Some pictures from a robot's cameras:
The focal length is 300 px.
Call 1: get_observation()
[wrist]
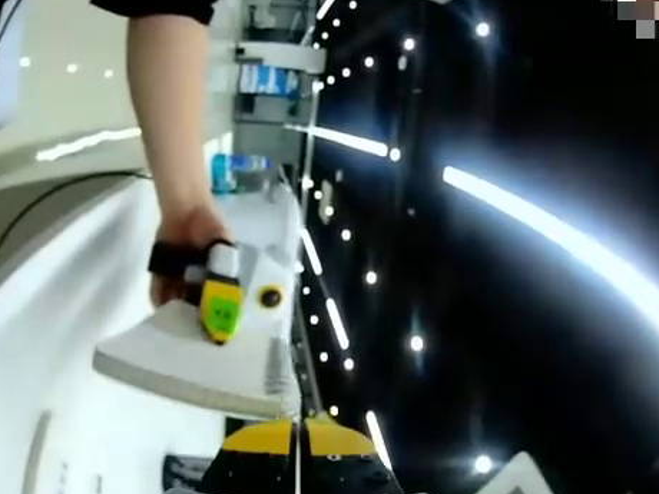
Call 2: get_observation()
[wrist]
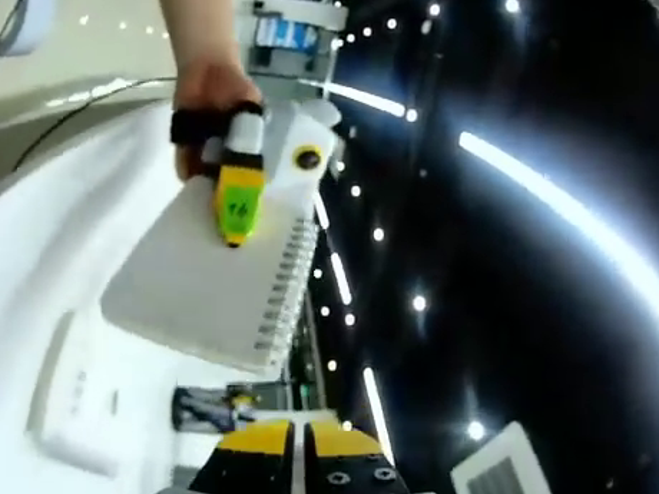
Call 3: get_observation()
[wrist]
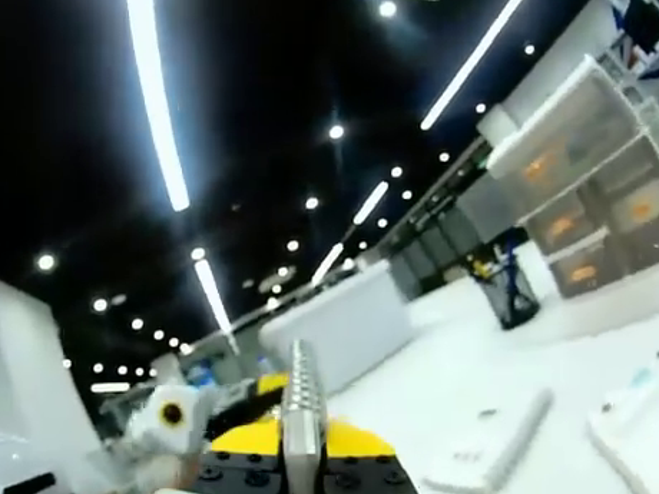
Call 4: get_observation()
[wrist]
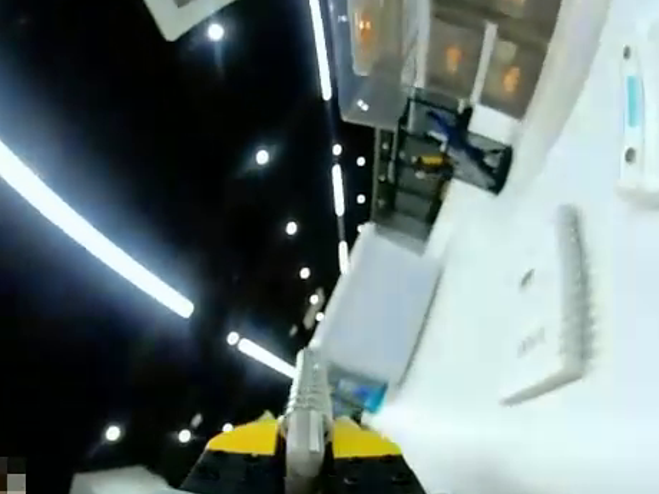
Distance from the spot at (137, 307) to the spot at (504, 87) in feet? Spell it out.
Nine feet
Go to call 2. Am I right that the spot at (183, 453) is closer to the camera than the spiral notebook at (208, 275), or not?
Nope
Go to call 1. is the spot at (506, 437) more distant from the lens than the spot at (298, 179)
Nope
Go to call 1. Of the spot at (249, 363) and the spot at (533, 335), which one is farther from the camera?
The spot at (533, 335)
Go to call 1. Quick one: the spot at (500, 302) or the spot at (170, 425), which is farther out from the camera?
The spot at (500, 302)
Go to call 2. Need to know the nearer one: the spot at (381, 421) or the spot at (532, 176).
The spot at (532, 176)
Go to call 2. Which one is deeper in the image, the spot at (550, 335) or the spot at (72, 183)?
The spot at (550, 335)
